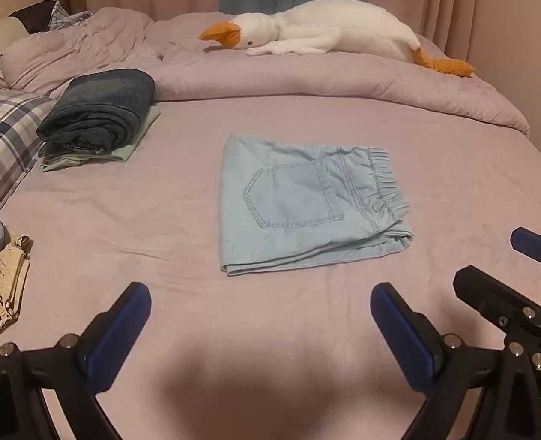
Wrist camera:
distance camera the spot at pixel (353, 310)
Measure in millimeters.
247 mm
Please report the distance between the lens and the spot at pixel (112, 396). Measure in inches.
6.8 in
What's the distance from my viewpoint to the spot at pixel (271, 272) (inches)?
10.9 in
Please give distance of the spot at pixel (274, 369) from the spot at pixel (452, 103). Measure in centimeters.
74.6 cm
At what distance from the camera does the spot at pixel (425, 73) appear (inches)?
22.6 in
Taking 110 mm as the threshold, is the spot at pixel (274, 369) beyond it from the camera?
Yes
